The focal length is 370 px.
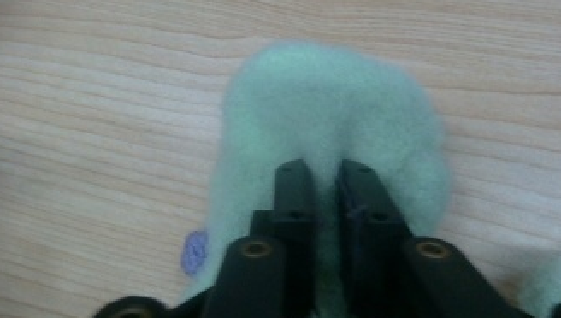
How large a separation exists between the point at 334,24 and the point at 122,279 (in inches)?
4.86

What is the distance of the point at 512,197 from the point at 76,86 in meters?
0.170

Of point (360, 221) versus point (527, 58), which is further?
point (527, 58)

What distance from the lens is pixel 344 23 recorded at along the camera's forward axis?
0.499 feet

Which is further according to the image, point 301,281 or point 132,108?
point 132,108

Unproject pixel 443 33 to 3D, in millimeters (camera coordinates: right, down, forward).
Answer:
(63, -48, 143)

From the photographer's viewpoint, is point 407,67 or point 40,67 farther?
point 40,67

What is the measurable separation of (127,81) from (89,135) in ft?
0.090

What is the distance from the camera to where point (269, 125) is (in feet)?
0.373

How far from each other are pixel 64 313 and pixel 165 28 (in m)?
0.119

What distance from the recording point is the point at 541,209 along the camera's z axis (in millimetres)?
110

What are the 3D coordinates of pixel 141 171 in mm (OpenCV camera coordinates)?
(-51, 5, 136)

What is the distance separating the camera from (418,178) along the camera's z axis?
99 mm

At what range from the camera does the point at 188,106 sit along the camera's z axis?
145 millimetres

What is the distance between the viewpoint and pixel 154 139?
0.464 ft

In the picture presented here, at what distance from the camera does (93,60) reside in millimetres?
164

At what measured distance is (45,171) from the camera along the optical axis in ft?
0.467

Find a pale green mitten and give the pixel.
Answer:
[325,100]
